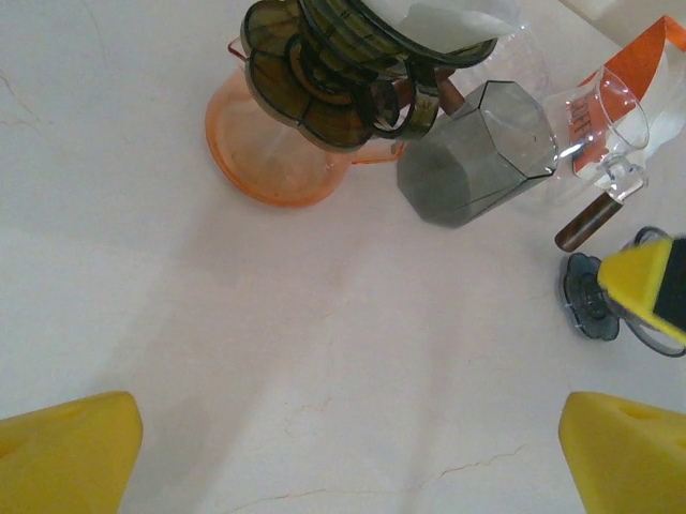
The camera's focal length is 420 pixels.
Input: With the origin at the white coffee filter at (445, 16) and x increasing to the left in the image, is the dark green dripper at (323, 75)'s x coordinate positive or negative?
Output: positive
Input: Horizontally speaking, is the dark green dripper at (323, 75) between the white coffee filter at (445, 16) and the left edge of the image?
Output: yes
